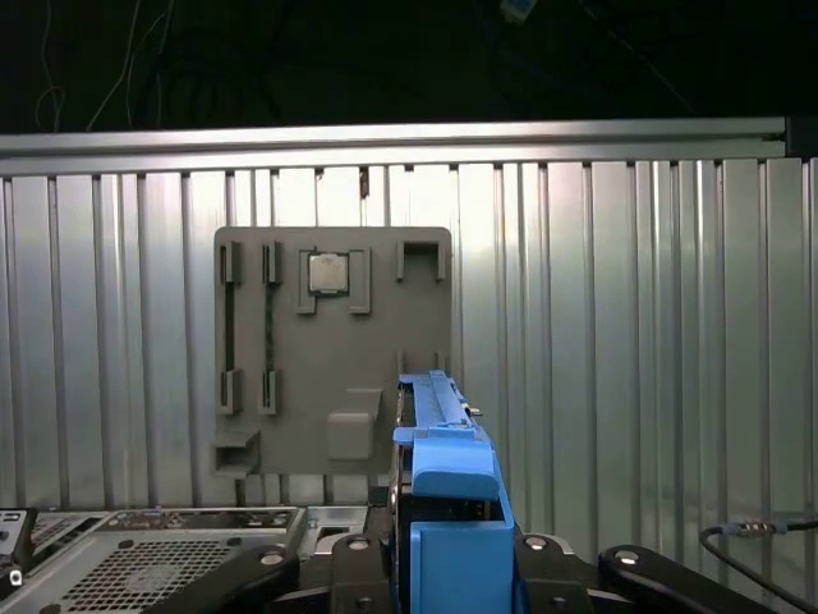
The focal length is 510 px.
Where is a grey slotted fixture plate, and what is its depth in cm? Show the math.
Position in the image: (327, 312)
Edges: (331, 228), (331, 473)
Size in the image = 473 - 228 = 245 px
True size ≈ 21.7 cm
Distance = focal length × true size / size in the image = 510 × 21.7 / 245 = 45.2 cm
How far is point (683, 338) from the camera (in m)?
0.455
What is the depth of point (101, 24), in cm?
126.5
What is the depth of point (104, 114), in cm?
125.5
